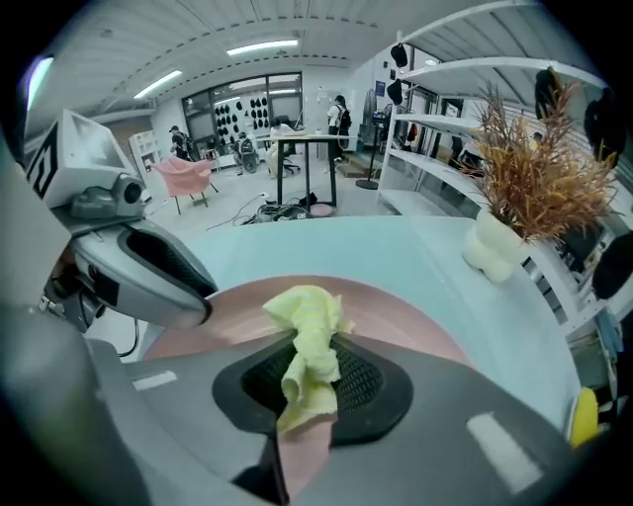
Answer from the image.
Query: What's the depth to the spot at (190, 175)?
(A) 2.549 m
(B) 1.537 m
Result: B
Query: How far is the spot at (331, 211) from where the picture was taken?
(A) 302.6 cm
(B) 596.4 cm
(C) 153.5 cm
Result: C
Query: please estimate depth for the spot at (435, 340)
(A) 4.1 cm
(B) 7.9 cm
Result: B
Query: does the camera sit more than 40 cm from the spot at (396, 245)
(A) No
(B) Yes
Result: A
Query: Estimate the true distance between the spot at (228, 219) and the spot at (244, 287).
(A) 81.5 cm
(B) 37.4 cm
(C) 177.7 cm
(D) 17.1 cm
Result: C
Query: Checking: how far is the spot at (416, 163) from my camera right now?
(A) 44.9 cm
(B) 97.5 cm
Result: B
